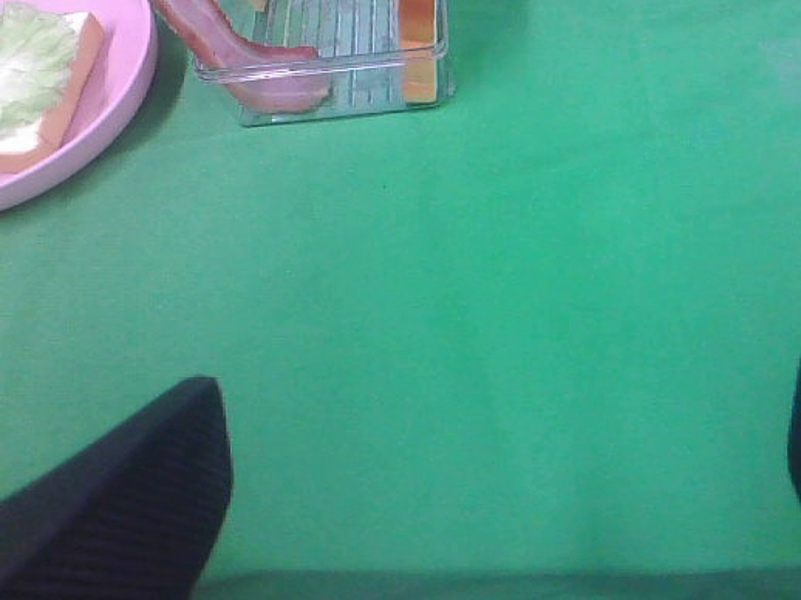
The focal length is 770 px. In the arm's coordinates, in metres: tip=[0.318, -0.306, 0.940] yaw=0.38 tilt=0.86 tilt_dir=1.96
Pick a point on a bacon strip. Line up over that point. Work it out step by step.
Bacon strip: at (187, 5)
Going straight down, the gripper lands at: (488, 549)
Error right in the picture ≈ -0.150 m
Error up in the picture ≈ 0.249 m
Picture right, in the arm's axes = (cos(yaw), sin(yaw)) = (cos(0.38), sin(0.38)) = (0.929, 0.371)
Picture up, in the arm's axes = (-sin(yaw), cos(yaw)) = (-0.371, 0.929)
Move = error right · picture right + error up · picture up = -0.150 · (0.929, 0.371) + 0.249 · (-0.371, 0.929) = (-0.232, 0.176) m
Target = tip + move = (0.318, -0.306) + (-0.232, 0.176) = (0.086, -0.130) m
Distance to move = √((-0.232)² + 0.176²) = 0.291 m
Lined up to begin with (within 0.02 m)? 0.291 ≥ 0.02, so no
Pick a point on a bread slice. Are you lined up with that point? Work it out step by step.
Bread slice: at (33, 141)
Going straight down, the gripper lands at: (488, 549)
Error right in the picture ≈ -0.238 m
Error up in the picture ≈ 0.200 m
Picture right, in the arm's axes = (cos(yaw), sin(yaw)) = (cos(0.38), sin(0.38)) = (0.929, 0.371)
Picture up, in the arm's axes = (-sin(yaw), cos(yaw)) = (-0.371, 0.929)
Move = error right · picture right + error up · picture up = -0.238 · (0.929, 0.371) + 0.200 · (-0.371, 0.929) = (-0.295, 0.098) m
Target = tip + move = (0.318, -0.306) + (-0.295, 0.098) = (0.023, -0.208) m
Distance to move = √((-0.295)² + 0.098²) = 0.311 m
Lined up (within 0.02 m)? 0.311 ≥ 0.02, so no
